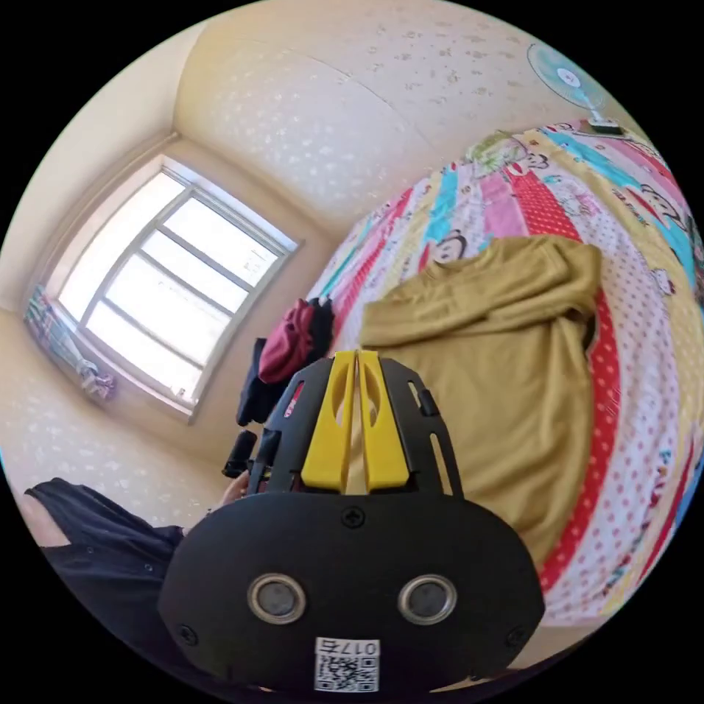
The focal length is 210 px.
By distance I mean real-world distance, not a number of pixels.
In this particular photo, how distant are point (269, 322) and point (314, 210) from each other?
1119 mm

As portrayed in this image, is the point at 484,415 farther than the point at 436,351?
No

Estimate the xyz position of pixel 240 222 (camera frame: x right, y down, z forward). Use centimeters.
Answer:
(-110.2, -129.1, 165.1)

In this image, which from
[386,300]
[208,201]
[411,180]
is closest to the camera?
[386,300]

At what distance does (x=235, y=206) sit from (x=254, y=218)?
0.829 feet

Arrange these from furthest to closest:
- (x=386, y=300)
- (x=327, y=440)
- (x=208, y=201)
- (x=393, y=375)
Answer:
1. (x=208, y=201)
2. (x=386, y=300)
3. (x=393, y=375)
4. (x=327, y=440)

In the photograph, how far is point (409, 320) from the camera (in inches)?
17.00

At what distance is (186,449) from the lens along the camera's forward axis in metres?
1.23

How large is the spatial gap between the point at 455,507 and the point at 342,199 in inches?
76.10

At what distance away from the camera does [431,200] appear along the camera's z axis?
30.37 inches

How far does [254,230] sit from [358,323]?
5.987 feet

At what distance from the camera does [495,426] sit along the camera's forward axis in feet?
0.68

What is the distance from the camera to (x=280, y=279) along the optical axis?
172.6cm

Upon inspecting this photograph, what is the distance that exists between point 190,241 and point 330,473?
91.36 inches

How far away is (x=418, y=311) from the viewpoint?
43.3 centimetres

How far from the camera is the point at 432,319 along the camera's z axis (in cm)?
38.4

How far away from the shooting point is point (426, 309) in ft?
1.38

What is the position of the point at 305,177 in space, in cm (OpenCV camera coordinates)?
(-38.9, -145.7, 134.7)

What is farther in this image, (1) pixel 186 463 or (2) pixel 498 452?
(1) pixel 186 463

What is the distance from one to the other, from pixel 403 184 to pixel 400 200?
0.730ft

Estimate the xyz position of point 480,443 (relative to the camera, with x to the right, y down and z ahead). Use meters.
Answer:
(0.158, 0.111, 0.210)

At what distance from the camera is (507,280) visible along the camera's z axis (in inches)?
11.04

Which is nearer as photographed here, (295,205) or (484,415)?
(484,415)
